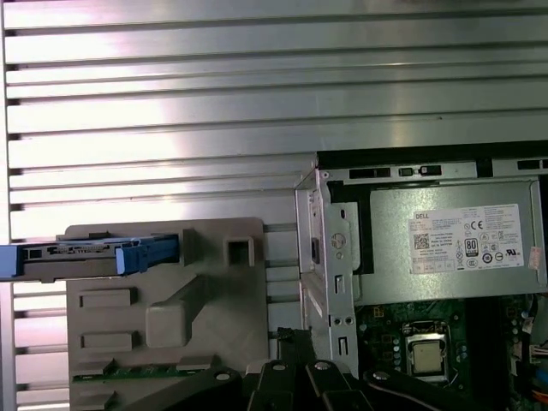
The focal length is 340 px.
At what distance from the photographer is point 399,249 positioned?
22.4cm

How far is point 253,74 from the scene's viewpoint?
38.7cm

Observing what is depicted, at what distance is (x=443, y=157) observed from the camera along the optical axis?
0.217m

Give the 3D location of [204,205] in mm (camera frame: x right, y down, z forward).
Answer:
(-79, -4, 381)

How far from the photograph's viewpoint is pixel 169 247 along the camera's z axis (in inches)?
12.40

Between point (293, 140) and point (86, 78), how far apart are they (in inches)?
9.74

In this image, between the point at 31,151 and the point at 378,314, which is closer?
the point at 378,314

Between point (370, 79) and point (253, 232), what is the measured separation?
223 mm

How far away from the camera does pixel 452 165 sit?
217mm

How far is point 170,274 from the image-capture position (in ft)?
1.211

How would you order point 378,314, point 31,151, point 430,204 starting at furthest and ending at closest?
point 31,151 > point 378,314 > point 430,204

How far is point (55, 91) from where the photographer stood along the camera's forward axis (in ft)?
1.253

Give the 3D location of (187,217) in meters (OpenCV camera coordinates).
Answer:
(-0.097, 0.008, 0.380)

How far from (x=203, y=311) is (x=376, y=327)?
0.187 metres

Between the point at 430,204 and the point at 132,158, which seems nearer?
the point at 430,204

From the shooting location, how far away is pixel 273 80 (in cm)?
38.8

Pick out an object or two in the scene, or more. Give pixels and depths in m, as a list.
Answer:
- disk (86, 258): 0.223 m

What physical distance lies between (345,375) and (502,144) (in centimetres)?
19.2
